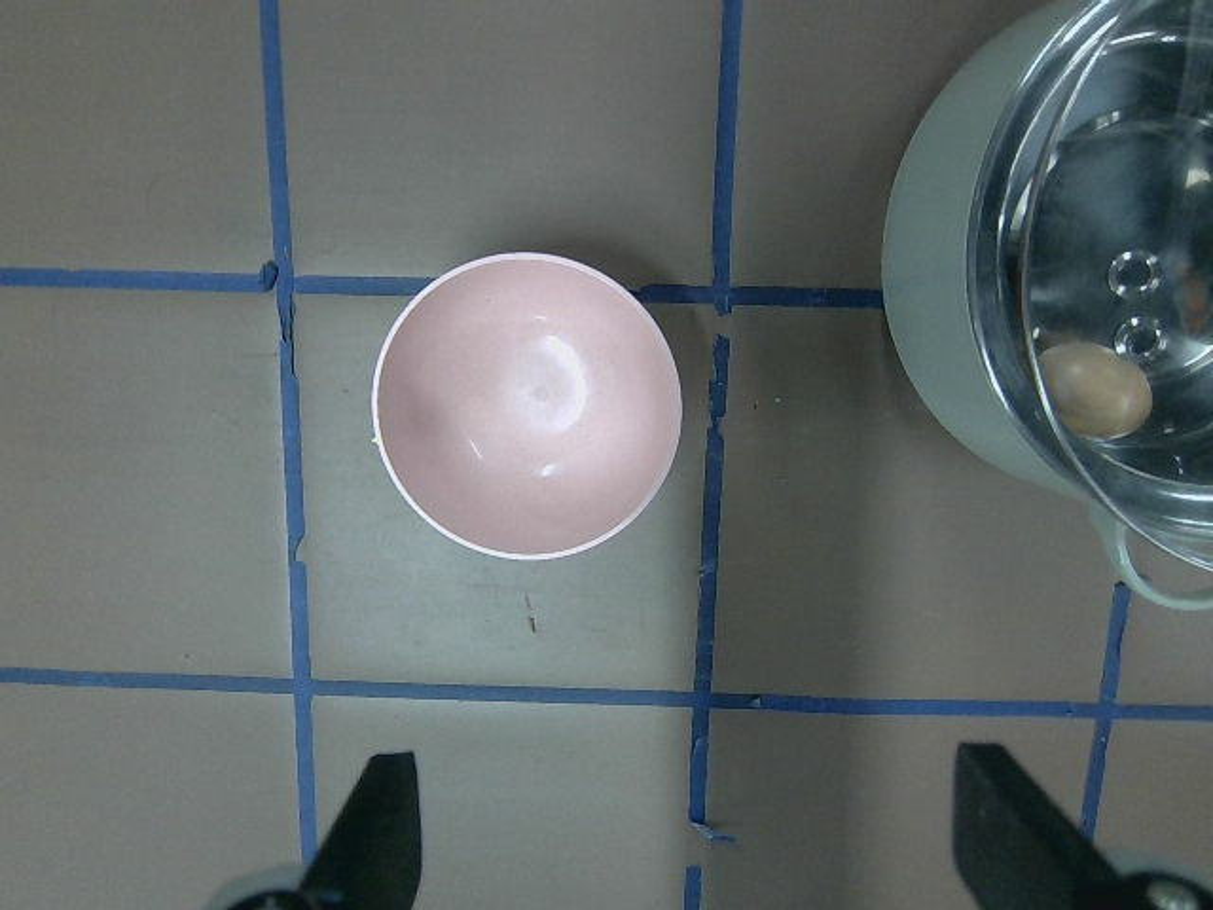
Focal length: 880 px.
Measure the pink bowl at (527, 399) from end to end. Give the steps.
Real size ≈ 14.9 cm
Edges: (374, 406), (681, 406)
Apparent size = 681 - 374 = 307 px
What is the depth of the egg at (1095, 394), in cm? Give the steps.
Real size ≈ 4.7 cm
Edges: (1095, 344), (1095, 436)
Apparent size = 436 - 344 = 92 px
Distance from the camera = focal length × real size / apparent size = 880 × 4.7 / 92 = 45.0 cm
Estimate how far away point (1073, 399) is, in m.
0.419
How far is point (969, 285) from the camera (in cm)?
34.7
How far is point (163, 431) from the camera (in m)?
0.498
